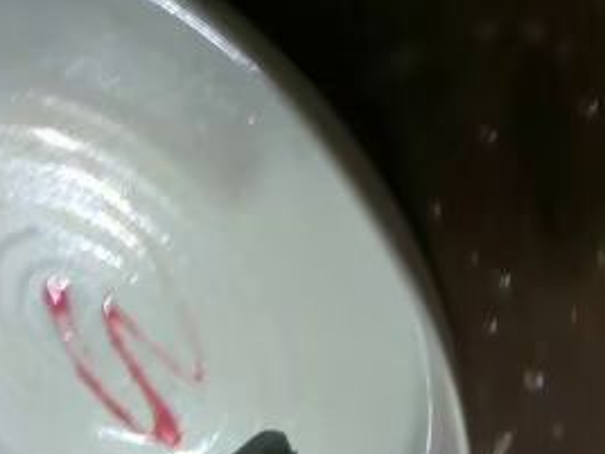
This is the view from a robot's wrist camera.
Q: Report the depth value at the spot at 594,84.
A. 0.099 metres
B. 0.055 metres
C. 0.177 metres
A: A
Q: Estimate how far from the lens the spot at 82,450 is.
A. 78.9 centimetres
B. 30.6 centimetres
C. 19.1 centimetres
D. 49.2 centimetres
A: C
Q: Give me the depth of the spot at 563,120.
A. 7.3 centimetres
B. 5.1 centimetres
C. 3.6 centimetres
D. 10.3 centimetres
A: D
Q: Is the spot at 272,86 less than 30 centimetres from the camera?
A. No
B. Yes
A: B
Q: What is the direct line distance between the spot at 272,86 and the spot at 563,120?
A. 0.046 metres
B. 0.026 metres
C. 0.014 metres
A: A
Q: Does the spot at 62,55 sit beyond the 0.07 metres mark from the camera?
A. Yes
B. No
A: A
